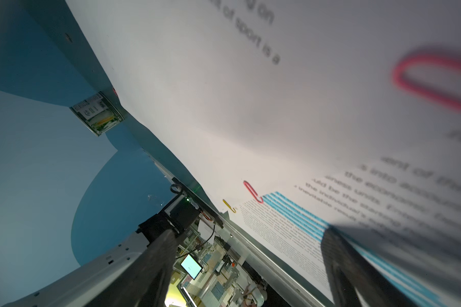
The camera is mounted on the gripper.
Compute the distance along the gripper's forward axis from the finger tips to the red paperclip @ 245,183. Measure in millimetres. Roughly is fine. -> Around 45 mm to go.
